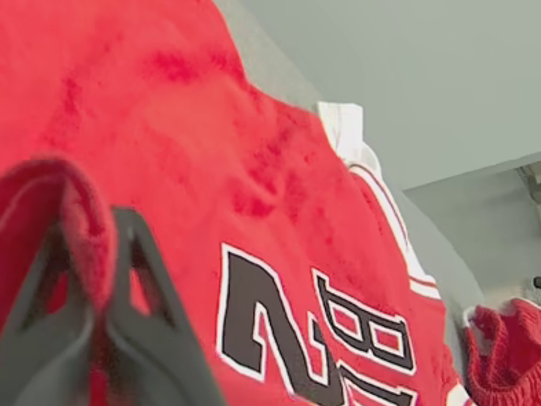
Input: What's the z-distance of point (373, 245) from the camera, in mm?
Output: Around 339 mm.
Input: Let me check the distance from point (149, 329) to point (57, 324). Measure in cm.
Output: Just about 1.1 cm.
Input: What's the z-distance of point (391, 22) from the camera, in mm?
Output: Around 783 mm.
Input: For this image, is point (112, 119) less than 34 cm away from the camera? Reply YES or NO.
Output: YES.
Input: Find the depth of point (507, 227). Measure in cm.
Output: Maybe 348.2 cm.
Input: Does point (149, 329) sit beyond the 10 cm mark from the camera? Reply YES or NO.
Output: NO.
